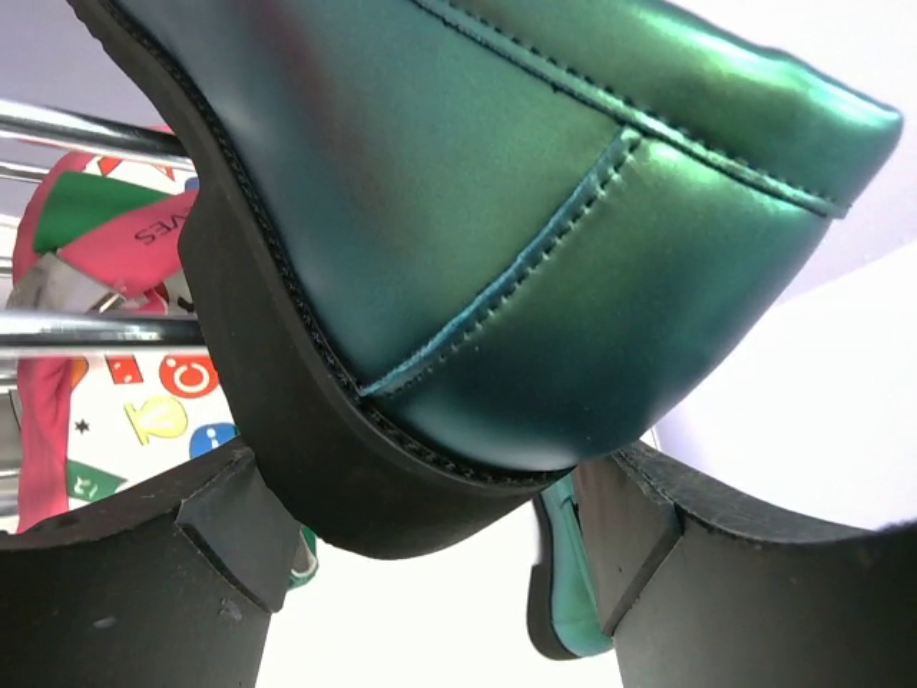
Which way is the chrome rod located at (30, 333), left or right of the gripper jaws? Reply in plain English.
In this image, the chrome rod located at (30, 333) sits on the gripper's left.
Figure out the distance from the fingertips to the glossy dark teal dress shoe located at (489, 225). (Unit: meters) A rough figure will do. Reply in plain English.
From the fingertips, the distance to the glossy dark teal dress shoe located at (489, 225) comes to 0.09 meters.
